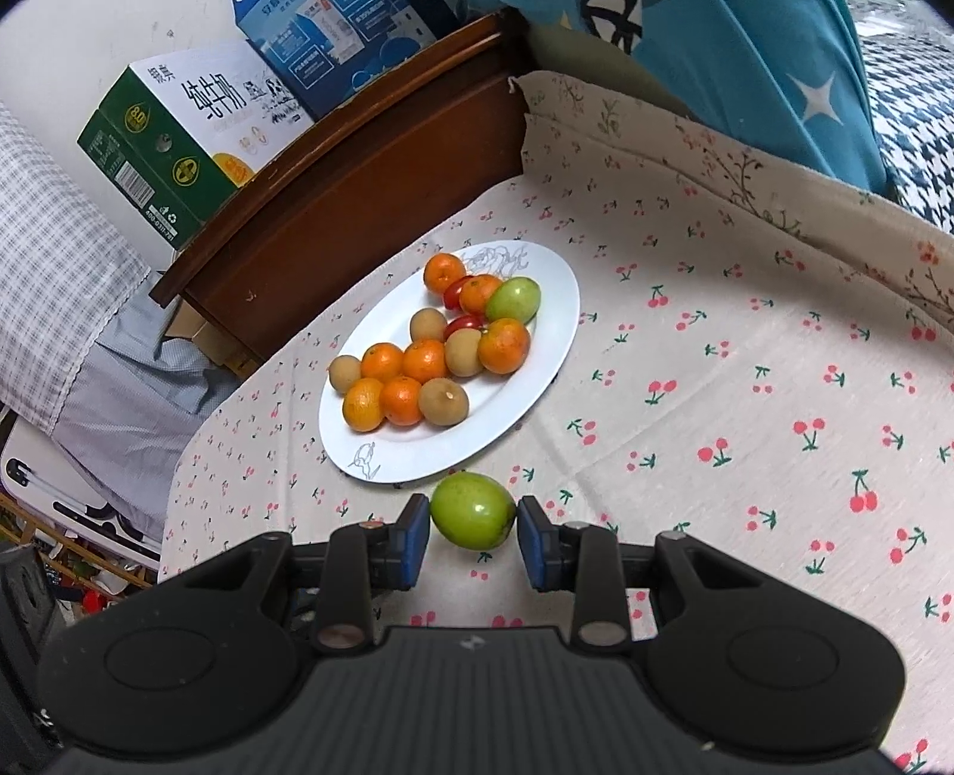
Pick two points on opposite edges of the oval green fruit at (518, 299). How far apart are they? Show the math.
Actual span ≈ 3.0 cm
Edges: (490, 297), (540, 302)
Apparent span = √((540 - 490)² + (302 - 297)²) = 50 px
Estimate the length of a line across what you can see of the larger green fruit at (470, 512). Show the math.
Actual span ≈ 2.5 cm
Edges: (455, 544), (489, 477)
Apparent span = √((489 - 455)² + (544 - 477)²) = 75 px
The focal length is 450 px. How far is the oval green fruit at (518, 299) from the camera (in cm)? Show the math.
Distance = focal length × actual span / apparent span = 450 × 3.0 / 50 = 27.0 cm
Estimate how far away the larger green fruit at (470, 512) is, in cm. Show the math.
Distance = focal length × actual span / apparent span = 450 × 2.5 / 75 = 15.0 cm
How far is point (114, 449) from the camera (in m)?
0.567
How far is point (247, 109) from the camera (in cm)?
40.3
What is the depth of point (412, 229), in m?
0.439
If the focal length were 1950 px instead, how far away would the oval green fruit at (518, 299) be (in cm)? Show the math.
Distance = focal length × actual span / apparent span = 1950 × 3.0 / 50 = 117.0 cm
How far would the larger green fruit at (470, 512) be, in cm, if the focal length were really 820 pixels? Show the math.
Distance = focal length × actual span / apparent span = 820 × 2.5 / 75 = 27.3 cm
